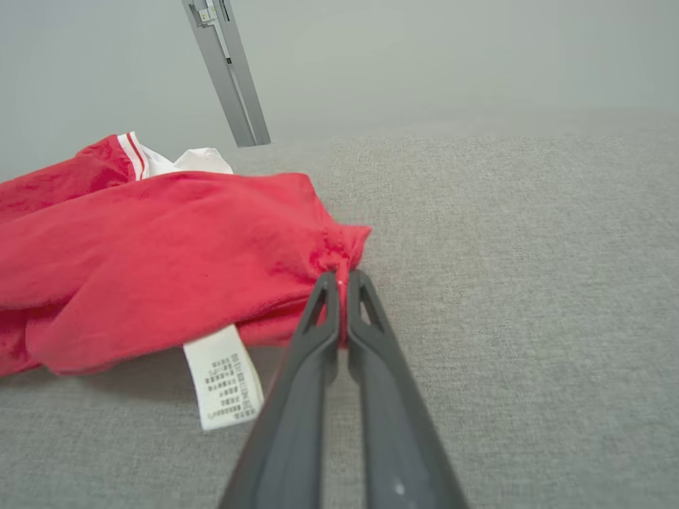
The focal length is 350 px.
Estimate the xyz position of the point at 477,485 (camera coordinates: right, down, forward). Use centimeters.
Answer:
(5.3, 8.9, 13.5)

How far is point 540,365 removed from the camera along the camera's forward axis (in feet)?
0.53

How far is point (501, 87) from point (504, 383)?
2.081 ft

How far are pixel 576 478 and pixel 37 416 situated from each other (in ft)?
0.85

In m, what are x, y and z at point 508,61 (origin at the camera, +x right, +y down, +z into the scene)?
(0.293, -0.335, 0.604)

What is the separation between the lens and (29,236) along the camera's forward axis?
170 mm

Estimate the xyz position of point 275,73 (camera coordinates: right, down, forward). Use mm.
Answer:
(-117, -336, 641)

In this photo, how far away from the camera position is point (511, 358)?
167 millimetres

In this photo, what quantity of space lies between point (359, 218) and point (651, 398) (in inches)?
7.22

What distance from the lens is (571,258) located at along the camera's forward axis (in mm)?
205

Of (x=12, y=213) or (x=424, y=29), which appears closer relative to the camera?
(x=12, y=213)

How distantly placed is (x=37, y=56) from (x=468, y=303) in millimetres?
882

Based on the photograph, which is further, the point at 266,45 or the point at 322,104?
the point at 322,104

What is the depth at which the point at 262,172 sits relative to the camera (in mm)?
342

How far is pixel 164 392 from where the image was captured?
180 millimetres

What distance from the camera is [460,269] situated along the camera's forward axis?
0.687ft

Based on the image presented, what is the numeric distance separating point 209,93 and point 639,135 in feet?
2.19

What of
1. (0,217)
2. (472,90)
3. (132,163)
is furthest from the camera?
(472,90)

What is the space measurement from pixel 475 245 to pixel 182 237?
0.17 m

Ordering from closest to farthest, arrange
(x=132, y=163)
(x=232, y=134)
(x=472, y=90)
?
(x=132, y=163) → (x=472, y=90) → (x=232, y=134)

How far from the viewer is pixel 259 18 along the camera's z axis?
22.99 inches

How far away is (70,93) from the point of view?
676 millimetres

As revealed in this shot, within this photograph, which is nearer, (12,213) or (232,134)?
(12,213)
